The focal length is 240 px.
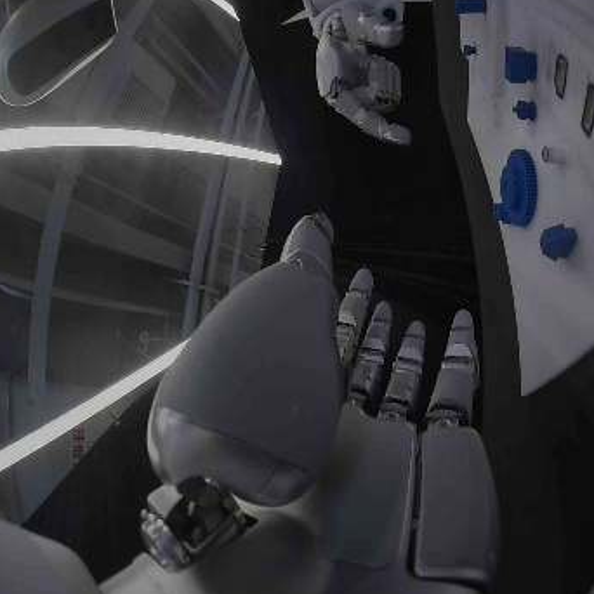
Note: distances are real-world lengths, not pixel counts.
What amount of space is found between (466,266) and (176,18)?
3.149m

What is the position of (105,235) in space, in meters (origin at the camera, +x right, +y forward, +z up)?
(-1.611, 1.574, 0.365)

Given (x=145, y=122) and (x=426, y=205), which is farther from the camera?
(x=145, y=122)

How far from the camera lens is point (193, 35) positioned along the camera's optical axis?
5.945ft

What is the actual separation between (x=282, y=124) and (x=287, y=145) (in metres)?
0.137

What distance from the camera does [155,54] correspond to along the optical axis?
5.183 feet

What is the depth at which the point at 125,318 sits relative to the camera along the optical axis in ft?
6.485

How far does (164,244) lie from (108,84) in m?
1.315

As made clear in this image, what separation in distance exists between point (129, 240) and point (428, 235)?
223.0cm

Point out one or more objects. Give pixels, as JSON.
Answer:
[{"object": "board", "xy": [558, 310]}]

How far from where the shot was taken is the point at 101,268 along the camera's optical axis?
5.529ft

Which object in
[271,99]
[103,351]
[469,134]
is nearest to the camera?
[469,134]

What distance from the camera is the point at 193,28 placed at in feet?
5.868

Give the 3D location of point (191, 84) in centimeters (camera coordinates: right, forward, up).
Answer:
(-110.3, 190.6, 174.0)

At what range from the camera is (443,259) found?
3.115 ft

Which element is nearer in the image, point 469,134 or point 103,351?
point 469,134

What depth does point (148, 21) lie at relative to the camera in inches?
55.73

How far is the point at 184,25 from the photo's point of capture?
170.9 centimetres
